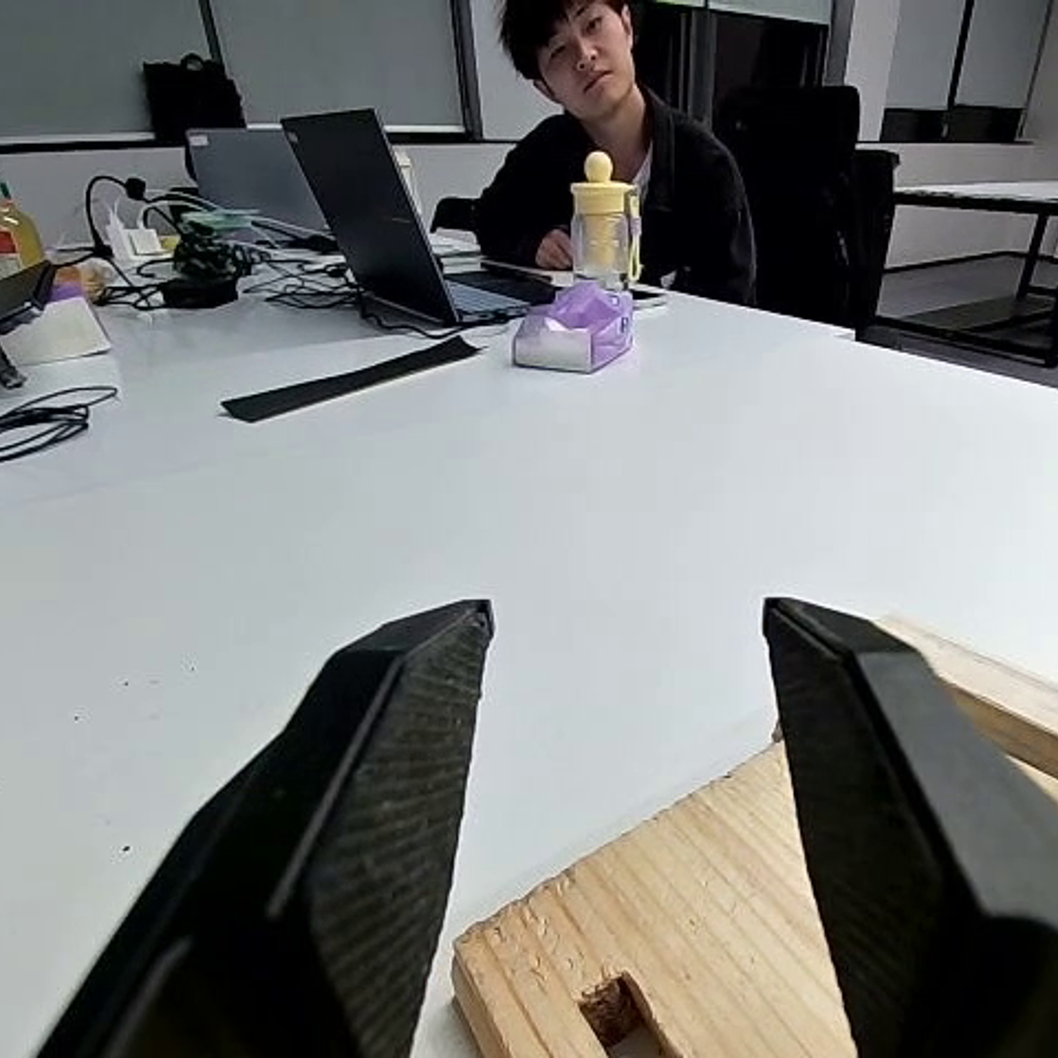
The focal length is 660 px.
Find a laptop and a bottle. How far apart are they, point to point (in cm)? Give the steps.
Laptop: at (402, 287), depth ≈ 89.6 cm
Bottle: at (609, 203), depth ≈ 82.2 cm
Gap across the image ≈ 28.6 cm
Depth gap = 89.6 - 82.2 = 7.4 cm
Straight-line distance = sqrt(gap across the image^2 + depth gap^2) = sqrt(28.6^2 + 7.4^2) = 29.5 cm
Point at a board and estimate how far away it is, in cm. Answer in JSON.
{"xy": [682, 935], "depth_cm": 17.4}
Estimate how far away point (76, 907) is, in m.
0.20
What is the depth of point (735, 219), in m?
1.13
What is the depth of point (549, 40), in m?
1.00
